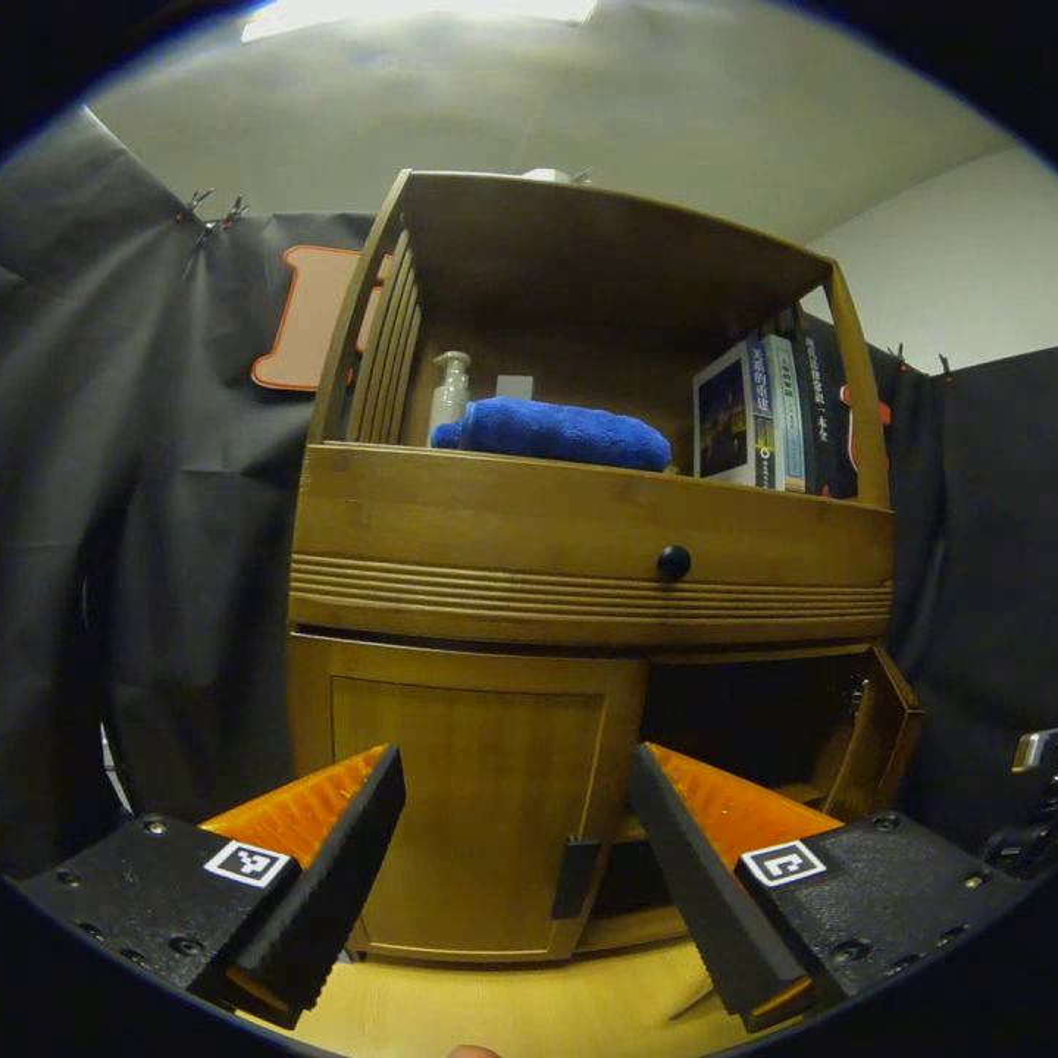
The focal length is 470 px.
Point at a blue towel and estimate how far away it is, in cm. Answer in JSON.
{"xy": [559, 432], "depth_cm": 35.3}
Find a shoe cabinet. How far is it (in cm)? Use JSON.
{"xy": [595, 559], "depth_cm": 31.4}
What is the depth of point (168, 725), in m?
0.488
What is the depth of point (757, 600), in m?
0.324
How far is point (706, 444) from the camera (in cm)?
62.6
